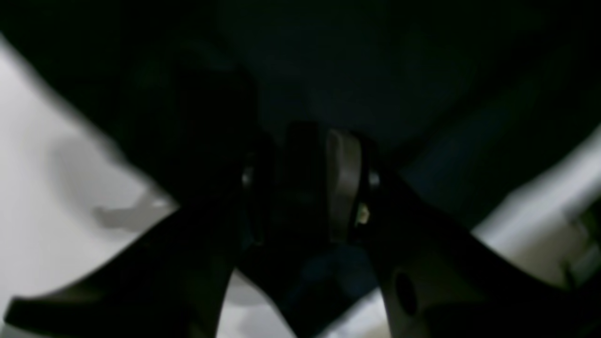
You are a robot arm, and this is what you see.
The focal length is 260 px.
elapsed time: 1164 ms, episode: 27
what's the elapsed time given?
1164 ms
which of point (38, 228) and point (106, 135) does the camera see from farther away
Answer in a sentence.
Checking point (38, 228) against point (106, 135), the farther from the camera turns out to be point (38, 228).
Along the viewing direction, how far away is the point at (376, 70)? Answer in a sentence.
The distance from the camera to the point at (376, 70) is 13.6 cm.
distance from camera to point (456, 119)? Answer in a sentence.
Point (456, 119) is at a depth of 14.6 cm.
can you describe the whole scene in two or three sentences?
a large, very dark piece of what looks like fabric fills most of the view, lying over a pale surface. dark gripper fingers reach in from the bottom, and there are soft shadows on the pale area at the left. the picture is dim and out of focus, especially toward the right.
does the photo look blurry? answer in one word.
yes
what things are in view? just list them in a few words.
dark fabric, gripper fingers, pale surface
